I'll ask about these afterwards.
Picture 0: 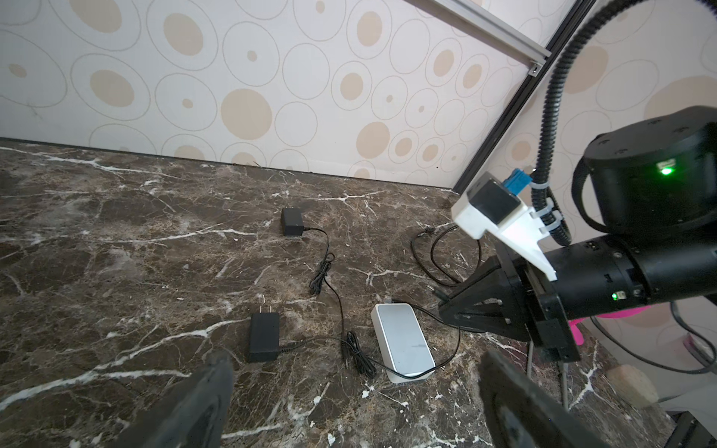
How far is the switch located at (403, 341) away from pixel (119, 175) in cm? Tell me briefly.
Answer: Close to 54.4 centimeters.
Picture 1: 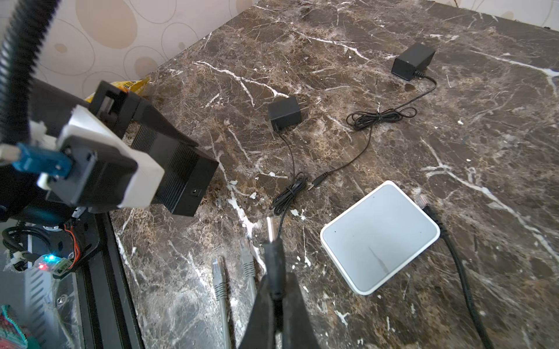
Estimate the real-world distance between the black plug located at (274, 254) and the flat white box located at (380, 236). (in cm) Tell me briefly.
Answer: Somewhere around 16.7 centimeters.
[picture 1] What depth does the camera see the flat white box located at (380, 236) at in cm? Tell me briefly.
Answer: The camera is 19.9 centimeters from the flat white box located at (380, 236).
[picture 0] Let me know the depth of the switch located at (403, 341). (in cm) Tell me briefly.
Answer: It's 37.3 centimeters away.
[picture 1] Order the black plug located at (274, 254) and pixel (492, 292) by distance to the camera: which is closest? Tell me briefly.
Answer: The black plug located at (274, 254) is closest.
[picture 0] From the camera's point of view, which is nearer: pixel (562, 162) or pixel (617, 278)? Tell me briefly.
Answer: Pixel (617, 278), by the look of it.
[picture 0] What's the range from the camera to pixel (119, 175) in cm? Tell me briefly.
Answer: About 43.7 centimeters from the camera.
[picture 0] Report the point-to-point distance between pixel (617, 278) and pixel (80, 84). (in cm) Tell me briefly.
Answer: About 75.6 centimeters, straight-line.
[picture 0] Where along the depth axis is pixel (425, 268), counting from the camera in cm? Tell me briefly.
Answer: I'd say 54.5 centimeters.
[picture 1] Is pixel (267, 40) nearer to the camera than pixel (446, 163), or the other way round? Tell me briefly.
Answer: Closer: pixel (446, 163)
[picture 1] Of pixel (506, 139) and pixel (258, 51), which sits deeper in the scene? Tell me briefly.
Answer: pixel (258, 51)
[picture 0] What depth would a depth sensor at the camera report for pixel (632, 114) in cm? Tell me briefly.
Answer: Close to 58.2 centimeters.
